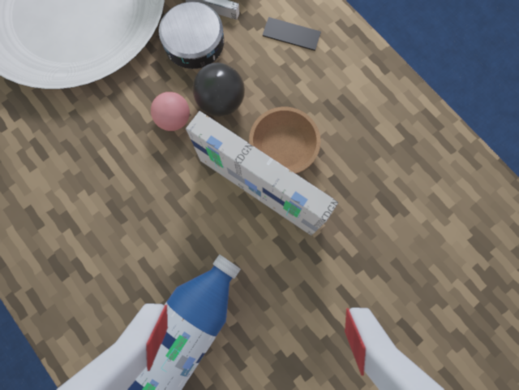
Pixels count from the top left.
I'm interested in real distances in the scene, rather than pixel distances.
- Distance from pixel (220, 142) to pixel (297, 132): 5.8 inches
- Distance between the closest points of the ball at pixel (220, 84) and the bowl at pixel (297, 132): 1.1 inches
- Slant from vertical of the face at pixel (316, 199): 90 deg
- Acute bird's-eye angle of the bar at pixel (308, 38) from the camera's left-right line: 17 deg
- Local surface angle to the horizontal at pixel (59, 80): 29 deg
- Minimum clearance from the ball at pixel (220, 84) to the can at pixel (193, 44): 0.9 inches
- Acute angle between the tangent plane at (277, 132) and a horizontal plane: 0 deg
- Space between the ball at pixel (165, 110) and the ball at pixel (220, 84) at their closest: 0.4 inches
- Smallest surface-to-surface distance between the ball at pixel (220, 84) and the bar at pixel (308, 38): 3.4 inches
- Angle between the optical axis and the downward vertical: 13 deg
